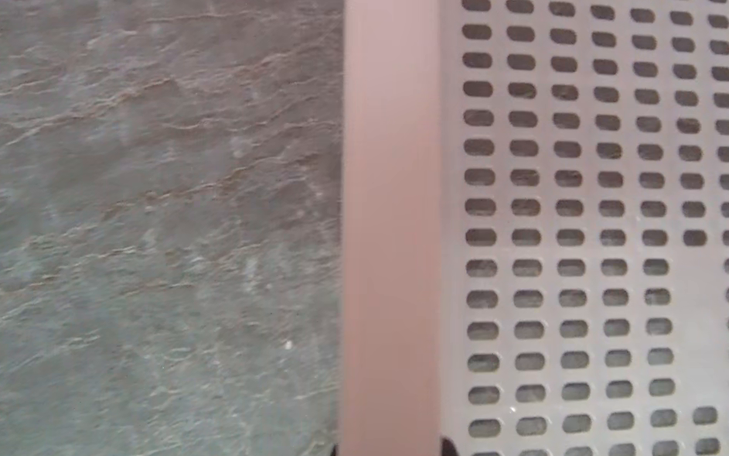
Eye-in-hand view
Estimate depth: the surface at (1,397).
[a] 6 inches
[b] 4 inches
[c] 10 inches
[a] 6 inches
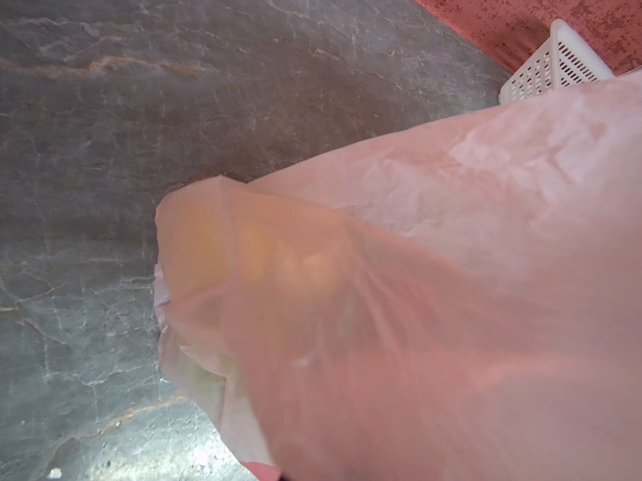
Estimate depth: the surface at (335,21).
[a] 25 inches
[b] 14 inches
[b] 14 inches
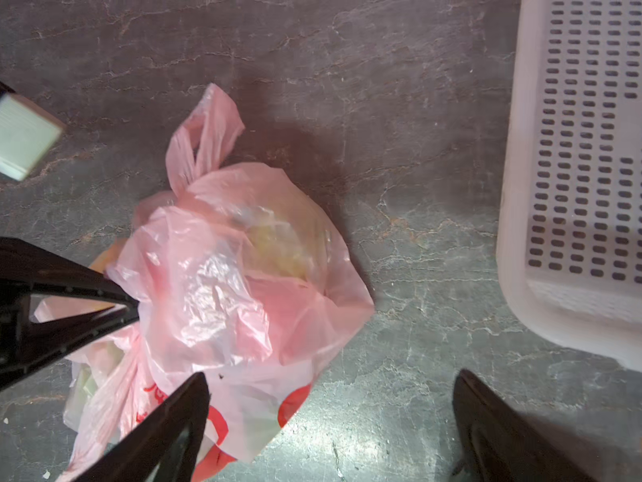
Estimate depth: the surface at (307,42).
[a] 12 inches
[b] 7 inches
[a] 12 inches
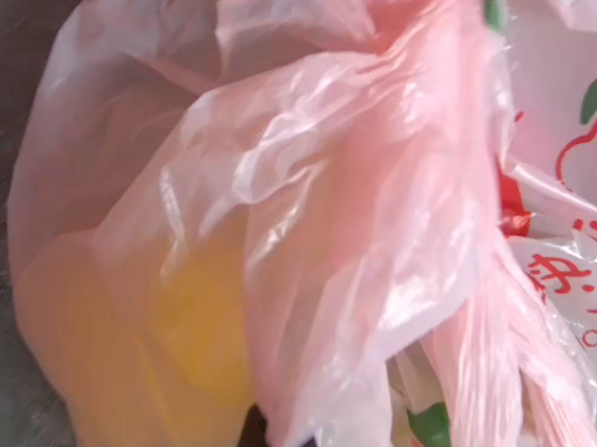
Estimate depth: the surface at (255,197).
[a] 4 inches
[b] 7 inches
[a] 4 inches
